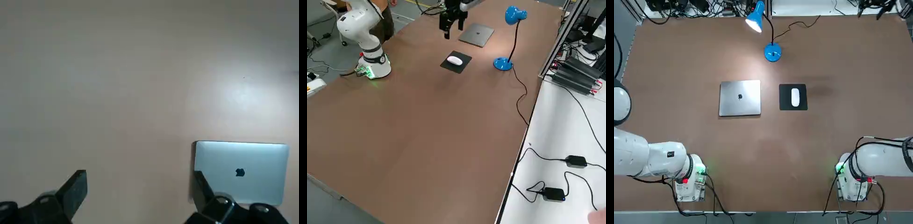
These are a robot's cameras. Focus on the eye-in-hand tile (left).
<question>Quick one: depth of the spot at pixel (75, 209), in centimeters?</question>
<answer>11.9 centimeters</answer>
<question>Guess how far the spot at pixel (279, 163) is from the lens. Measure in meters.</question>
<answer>0.586 meters</answer>
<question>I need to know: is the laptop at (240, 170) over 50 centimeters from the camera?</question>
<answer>Yes</answer>
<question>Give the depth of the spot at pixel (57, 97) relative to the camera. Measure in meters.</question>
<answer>0.585 meters</answer>
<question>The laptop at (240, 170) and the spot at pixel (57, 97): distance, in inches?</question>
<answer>25.3 inches</answer>
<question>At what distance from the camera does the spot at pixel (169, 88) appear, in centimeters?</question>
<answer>57.6 centimeters</answer>
